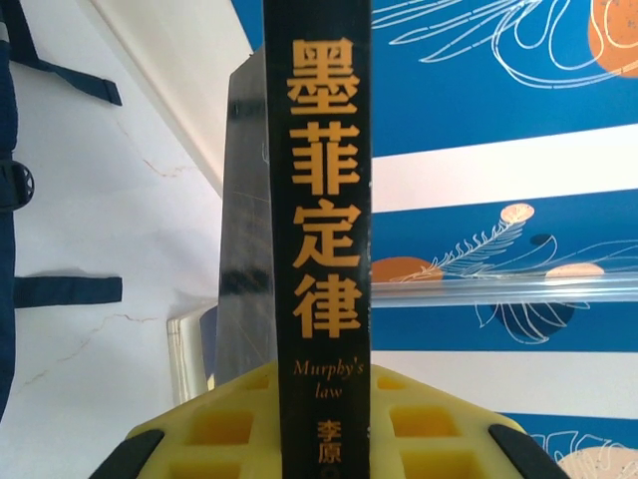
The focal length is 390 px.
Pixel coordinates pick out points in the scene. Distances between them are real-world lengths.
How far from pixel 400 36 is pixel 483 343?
606 mm

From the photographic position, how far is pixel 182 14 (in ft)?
1.319

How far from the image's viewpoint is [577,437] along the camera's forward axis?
0.648 m

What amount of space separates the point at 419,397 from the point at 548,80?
0.477m

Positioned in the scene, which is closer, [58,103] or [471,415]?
[471,415]

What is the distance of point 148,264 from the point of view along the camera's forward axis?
0.429 metres

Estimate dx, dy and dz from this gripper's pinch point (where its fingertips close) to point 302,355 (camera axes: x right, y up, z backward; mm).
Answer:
(-4, 18, 38)

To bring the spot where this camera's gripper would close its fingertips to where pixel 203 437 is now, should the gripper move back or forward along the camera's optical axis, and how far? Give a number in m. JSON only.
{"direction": "back", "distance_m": 0.028}

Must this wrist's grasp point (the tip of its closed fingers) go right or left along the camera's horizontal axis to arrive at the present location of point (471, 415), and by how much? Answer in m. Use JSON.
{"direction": "right", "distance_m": 0.024}

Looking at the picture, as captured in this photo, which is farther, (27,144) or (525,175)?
(525,175)

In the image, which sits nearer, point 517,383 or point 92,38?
point 92,38

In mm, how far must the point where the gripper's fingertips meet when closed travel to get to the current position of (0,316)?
242

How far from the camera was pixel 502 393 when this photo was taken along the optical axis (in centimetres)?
71.5

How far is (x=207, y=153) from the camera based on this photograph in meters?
0.562

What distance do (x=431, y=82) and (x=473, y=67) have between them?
0.151ft

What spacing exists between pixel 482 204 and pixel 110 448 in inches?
22.65

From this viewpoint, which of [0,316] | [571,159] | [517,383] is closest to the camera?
[0,316]

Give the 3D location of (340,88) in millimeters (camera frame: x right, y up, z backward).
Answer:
(3, 20, -52)

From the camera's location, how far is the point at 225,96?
0.484 meters

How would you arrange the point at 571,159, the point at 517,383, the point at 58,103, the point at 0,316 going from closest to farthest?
the point at 0,316 < the point at 58,103 < the point at 571,159 < the point at 517,383

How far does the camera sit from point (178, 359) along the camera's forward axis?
0.456 meters

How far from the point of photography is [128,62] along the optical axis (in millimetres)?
424

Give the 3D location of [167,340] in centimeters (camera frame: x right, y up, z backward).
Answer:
(-17.6, -11.8, -45.2)

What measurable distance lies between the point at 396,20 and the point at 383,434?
42.2 centimetres

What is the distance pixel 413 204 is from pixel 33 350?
1.695 feet

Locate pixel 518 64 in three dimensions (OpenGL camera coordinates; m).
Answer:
(0.215, 0.188, -0.420)

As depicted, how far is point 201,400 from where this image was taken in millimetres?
73
